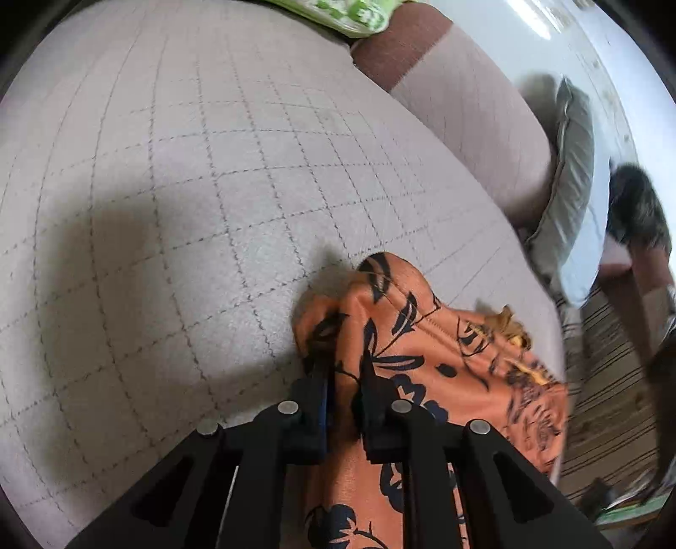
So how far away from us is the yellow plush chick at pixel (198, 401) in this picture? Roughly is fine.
I'd need a view that shows the yellow plush chick, and this one doesn't.
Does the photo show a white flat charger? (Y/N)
N
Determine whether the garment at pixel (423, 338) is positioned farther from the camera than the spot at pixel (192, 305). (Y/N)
Y
